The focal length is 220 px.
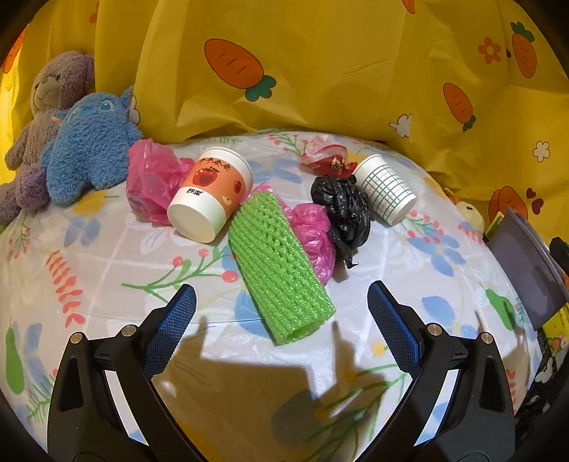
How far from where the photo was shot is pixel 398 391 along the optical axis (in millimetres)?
112

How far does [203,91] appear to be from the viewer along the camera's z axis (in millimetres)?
319

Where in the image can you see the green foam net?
(281, 263)

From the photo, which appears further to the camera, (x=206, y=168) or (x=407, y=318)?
(x=206, y=168)

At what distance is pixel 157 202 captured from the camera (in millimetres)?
189

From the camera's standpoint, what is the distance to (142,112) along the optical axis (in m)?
0.268

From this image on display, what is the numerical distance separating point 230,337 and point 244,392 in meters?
0.044

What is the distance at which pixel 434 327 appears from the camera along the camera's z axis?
0.064 meters

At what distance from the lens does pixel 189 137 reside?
0.332 metres

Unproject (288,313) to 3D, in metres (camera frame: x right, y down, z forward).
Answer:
(0.004, 0.055, 0.129)

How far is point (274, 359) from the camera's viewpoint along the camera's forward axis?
13.3 cm

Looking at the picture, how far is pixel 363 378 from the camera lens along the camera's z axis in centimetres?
12.3

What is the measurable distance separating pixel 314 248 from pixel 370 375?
112mm

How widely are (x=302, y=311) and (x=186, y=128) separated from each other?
330 mm

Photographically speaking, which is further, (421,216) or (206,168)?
(421,216)

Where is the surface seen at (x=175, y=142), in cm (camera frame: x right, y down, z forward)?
(-18.6, -14.8, 32.8)

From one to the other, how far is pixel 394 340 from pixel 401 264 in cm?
15.8
